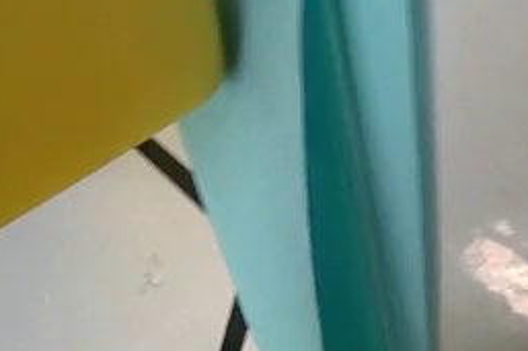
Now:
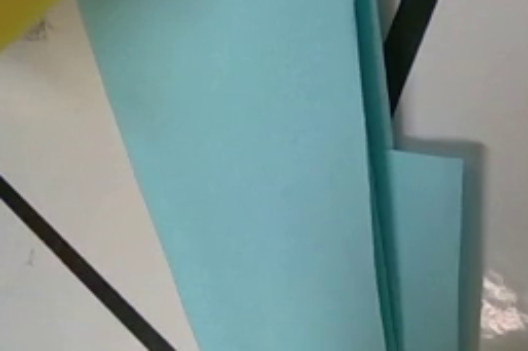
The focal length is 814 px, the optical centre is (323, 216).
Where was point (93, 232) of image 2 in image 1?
hidden
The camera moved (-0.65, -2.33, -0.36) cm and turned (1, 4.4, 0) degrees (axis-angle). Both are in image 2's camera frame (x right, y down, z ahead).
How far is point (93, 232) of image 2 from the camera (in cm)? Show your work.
Same point in image 1: hidden, so can't triangulate
Depth by eye ≈ 12.1 cm
